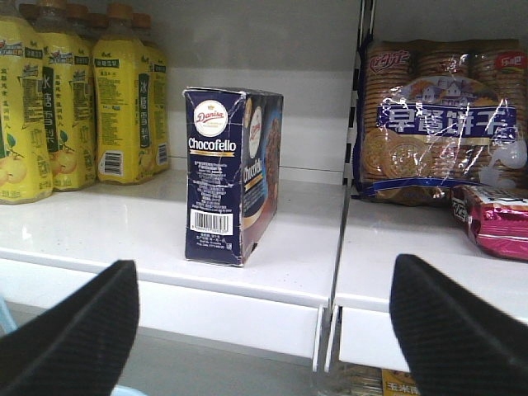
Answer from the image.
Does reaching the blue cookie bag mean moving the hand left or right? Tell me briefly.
The blue cookie bag lies to the gripper's right.
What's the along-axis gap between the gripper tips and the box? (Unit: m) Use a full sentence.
Looking down the gripper's axis, the fingertips are behind the box by 0.154 metres.
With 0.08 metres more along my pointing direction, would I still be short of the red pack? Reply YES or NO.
YES.
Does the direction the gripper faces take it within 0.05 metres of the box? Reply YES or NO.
YES.
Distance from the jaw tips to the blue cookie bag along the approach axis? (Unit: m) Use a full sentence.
Along the gripper's pointing direction, the blue cookie bag lies ahead of the fingertips by 0.334 metres.
